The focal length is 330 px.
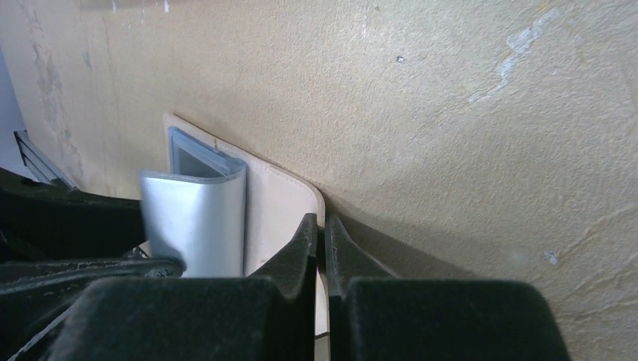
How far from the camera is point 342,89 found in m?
0.129

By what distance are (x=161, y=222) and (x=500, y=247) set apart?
6.09 inches

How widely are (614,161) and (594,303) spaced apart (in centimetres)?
4.3

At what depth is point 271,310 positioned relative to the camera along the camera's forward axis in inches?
1.41

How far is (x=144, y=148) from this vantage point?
0.854 ft

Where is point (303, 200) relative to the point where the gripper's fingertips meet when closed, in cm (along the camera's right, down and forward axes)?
(-0.9, -0.8, 0.8)

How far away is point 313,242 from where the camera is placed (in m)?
0.107

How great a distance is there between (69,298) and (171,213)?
0.197 ft

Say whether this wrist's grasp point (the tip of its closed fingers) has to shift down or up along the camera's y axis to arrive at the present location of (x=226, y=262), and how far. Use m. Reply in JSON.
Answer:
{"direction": "down", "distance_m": 0.029}

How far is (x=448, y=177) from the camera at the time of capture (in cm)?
11.2

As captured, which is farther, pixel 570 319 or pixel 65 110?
pixel 65 110

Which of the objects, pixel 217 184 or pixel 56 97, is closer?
pixel 217 184

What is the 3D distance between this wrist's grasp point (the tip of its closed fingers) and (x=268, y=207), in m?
0.039

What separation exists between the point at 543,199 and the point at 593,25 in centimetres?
4.7

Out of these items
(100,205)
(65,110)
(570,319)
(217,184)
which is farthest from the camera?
(65,110)

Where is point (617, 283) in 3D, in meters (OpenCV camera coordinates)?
(0.082, 0.027, 0.091)

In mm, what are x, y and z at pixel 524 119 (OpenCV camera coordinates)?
(57, -19, 94)

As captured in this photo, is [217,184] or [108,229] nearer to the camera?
[217,184]

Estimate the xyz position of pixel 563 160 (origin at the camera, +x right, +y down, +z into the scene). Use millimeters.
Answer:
(66, -7, 90)

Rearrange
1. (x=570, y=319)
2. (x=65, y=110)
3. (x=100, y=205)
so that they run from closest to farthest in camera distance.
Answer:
(x=570, y=319), (x=100, y=205), (x=65, y=110)

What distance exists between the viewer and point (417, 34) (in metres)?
0.105

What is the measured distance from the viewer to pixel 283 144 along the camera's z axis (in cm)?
15.9

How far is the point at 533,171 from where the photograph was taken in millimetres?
96

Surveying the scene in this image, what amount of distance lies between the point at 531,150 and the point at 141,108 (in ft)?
0.830

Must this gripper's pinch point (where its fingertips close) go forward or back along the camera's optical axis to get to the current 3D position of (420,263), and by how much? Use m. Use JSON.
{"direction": "back", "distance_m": 0.020}

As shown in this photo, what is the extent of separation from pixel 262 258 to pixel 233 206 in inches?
1.57

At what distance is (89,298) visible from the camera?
0.109 feet
